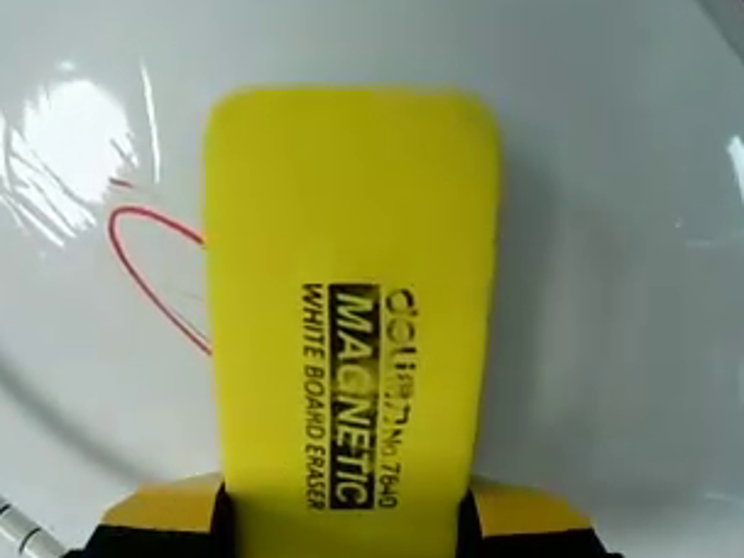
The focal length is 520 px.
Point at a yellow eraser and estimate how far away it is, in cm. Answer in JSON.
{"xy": [346, 197], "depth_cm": 7.8}
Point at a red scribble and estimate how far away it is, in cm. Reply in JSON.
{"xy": [140, 211], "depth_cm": 11.4}
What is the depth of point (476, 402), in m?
0.084
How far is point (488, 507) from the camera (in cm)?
8.4
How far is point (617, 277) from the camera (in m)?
0.110
